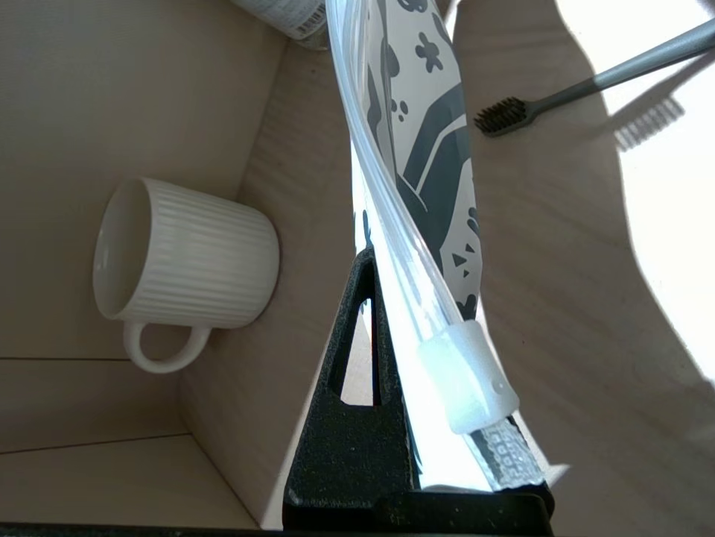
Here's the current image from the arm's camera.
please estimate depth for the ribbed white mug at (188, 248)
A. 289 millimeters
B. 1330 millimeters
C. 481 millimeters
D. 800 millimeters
A
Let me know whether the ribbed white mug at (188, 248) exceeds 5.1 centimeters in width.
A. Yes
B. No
A
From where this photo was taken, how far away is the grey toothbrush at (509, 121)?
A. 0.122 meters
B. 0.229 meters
B
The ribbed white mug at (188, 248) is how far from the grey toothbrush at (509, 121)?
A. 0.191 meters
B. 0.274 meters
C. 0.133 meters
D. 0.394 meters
A
